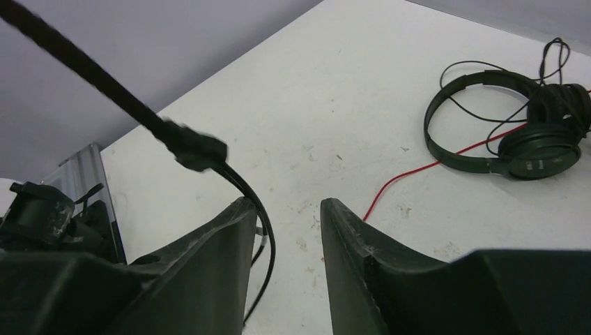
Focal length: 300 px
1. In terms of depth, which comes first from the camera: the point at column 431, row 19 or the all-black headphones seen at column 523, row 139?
Should be the all-black headphones seen at column 523, row 139.
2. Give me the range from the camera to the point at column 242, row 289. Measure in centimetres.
Depth: 12.2 cm.
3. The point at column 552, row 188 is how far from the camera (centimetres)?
Close to 33.4 cm.
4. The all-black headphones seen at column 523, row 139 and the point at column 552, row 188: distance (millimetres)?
Straight line: 74 mm.
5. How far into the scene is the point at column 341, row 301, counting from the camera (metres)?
Depth: 0.108 m.
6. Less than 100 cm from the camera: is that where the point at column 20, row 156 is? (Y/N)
Y.
